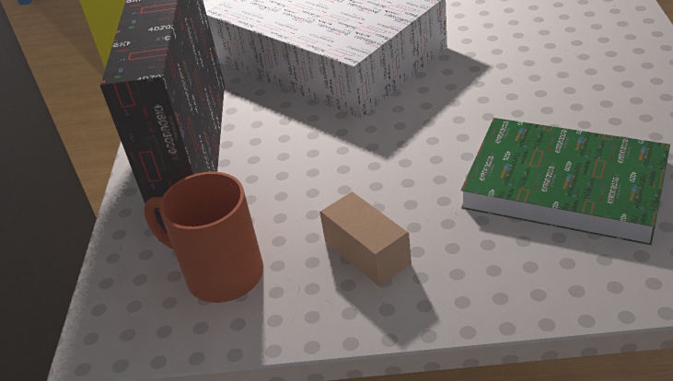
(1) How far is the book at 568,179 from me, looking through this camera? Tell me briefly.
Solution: Roughly 77.6 cm.
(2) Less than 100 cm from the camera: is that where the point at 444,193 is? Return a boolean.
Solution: true
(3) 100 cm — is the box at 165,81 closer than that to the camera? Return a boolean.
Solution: true
